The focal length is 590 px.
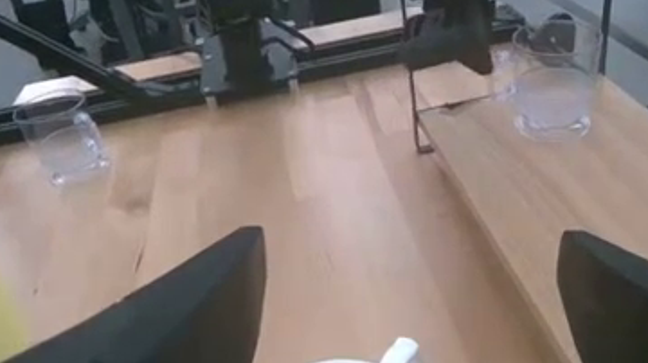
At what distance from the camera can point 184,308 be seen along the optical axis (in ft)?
0.244

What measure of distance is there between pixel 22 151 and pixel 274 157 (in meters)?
0.331

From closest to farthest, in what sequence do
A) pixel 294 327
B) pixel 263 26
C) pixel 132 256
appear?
pixel 294 327, pixel 132 256, pixel 263 26

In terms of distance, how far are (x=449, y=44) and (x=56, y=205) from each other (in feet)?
1.487

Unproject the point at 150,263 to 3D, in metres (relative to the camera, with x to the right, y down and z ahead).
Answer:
(-0.151, 0.071, 0.521)

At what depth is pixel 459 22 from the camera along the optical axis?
0.363 m

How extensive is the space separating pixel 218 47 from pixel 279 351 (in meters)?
0.502

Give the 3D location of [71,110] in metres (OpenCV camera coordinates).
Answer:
(-0.297, -0.084, 0.702)

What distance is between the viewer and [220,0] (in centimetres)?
67.9

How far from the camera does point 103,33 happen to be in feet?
8.114

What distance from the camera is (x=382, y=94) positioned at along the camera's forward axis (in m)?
0.704

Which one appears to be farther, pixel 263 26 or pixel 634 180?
pixel 263 26

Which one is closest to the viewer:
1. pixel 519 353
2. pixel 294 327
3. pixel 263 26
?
pixel 519 353

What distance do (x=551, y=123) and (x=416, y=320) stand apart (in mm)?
230

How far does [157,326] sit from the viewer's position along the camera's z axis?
6.9 centimetres

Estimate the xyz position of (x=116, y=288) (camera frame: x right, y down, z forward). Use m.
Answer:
(-0.174, 0.090, 0.503)

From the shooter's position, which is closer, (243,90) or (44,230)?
(44,230)

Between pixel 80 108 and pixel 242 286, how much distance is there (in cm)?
64.1

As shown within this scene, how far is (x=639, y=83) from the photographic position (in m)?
2.205

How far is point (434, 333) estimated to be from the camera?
16.10 inches

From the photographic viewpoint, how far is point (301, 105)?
0.717 m

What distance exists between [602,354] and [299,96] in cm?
66.4

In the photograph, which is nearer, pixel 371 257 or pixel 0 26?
pixel 371 257
